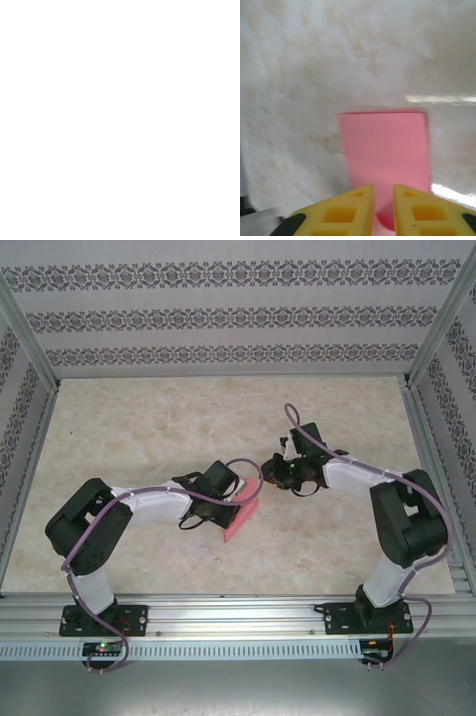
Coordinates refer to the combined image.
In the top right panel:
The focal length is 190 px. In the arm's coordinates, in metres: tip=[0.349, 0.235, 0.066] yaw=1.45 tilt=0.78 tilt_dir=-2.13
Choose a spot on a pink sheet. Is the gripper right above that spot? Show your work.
Pink sheet: pixel (386, 148)
Spot straight below the gripper: (439, 161)
Error right in the picture ≈ -0.049 m
Error up in the picture ≈ 0.000 m
Picture right, in the arm's axes = (cos(yaw), sin(yaw)) = (cos(1.45), sin(1.45)) = (0.121, 0.993)
Picture up, in the arm's axes = (-sin(yaw), cos(yaw)) = (-0.993, 0.121)
Move = error right · picture right + error up · picture up = -0.049 · (0.121, 0.993) + 0.000 · (-0.993, 0.121) = (-0.006, -0.049) m
Target = tip + move = (0.349, 0.235) + (-0.006, -0.049) = (0.343, 0.186) m
Length of the move = √((-0.006)² + (-0.049)²) = 0.049 m
Lined up (within 0.02 m)? 0.049 ≥ 0.02, so no
